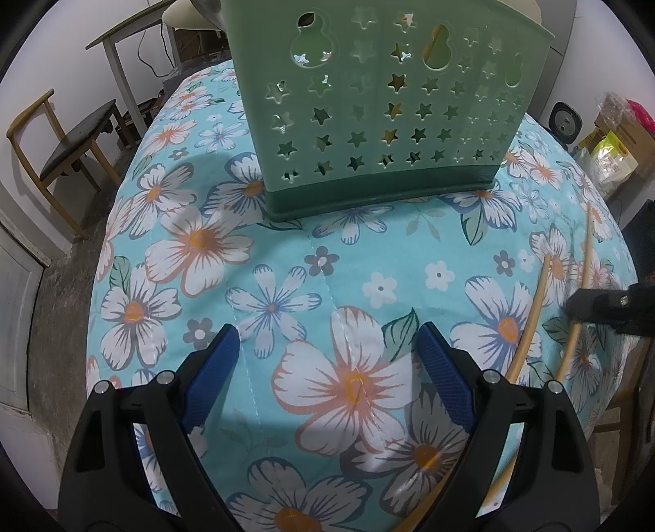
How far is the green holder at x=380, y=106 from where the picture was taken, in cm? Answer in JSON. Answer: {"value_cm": 10.3}
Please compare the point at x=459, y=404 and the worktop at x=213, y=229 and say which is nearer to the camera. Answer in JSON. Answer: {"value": "point at x=459, y=404"}
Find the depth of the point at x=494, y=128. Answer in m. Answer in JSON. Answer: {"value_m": 0.123}
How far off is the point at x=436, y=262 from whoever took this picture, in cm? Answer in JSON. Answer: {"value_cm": 13.2}
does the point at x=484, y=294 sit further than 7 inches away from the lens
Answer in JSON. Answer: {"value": false}
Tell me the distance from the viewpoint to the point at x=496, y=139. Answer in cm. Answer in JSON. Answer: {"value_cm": 13.2}
